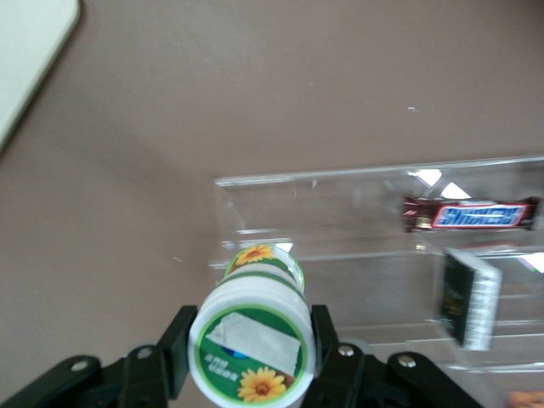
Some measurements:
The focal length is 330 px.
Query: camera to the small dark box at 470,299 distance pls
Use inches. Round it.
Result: 11 in
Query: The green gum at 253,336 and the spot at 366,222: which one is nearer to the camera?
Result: The green gum at 253,336
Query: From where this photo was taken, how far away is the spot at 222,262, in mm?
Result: 426 mm
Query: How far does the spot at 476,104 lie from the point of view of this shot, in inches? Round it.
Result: 15 in
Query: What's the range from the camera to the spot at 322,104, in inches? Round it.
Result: 15 in
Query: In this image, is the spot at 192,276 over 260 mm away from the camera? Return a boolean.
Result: True
